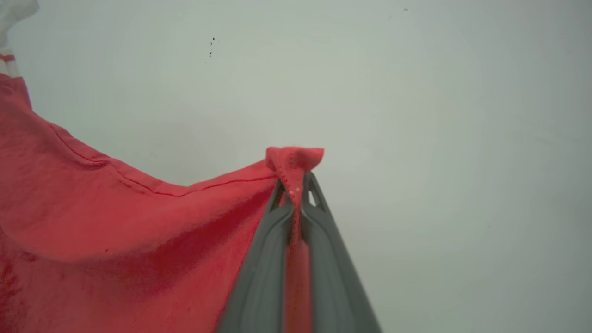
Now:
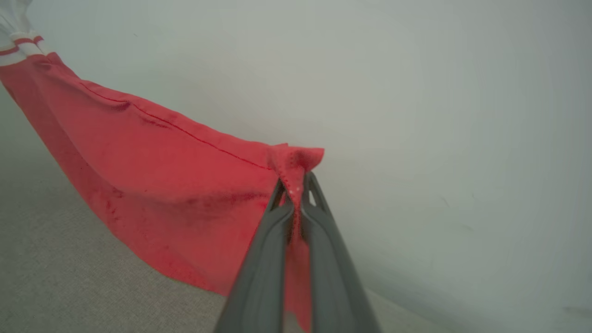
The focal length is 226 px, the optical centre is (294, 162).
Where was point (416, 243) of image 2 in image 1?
out of view
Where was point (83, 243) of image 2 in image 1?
out of view
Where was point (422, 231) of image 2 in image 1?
out of view
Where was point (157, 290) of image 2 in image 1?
out of view
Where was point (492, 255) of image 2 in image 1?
out of view
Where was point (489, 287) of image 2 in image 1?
out of view
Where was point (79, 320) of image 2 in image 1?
out of view
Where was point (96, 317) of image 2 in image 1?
out of view
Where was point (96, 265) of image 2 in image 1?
out of view
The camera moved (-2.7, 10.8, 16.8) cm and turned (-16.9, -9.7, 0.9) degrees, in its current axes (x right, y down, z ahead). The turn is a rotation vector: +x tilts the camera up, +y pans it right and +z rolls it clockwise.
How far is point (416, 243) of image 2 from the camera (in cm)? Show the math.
In image 1: out of view, so can't triangulate
Depth by eye ~ 36.6 cm
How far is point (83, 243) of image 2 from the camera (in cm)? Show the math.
In image 1: out of view, so can't triangulate
Depth by eye ~ 25.1 cm
